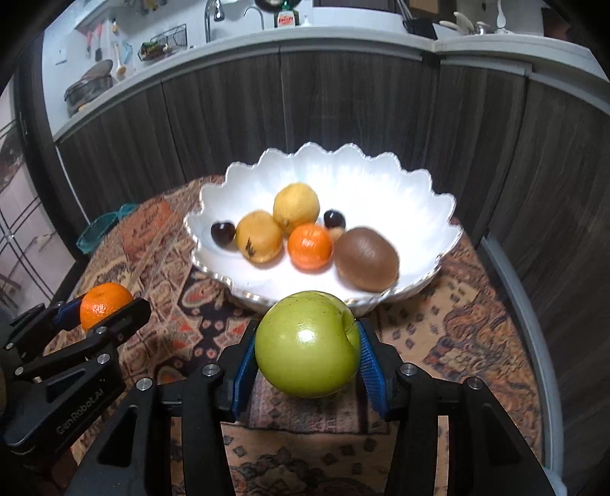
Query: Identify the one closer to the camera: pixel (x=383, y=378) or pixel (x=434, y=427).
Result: pixel (x=434, y=427)
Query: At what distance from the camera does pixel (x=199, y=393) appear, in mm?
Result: about 59 mm
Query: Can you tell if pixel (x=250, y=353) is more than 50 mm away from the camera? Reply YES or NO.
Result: YES
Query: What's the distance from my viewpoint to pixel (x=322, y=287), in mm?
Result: about 225 mm
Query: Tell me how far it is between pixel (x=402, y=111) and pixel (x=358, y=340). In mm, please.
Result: about 699 mm
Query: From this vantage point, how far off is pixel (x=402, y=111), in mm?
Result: about 544 mm
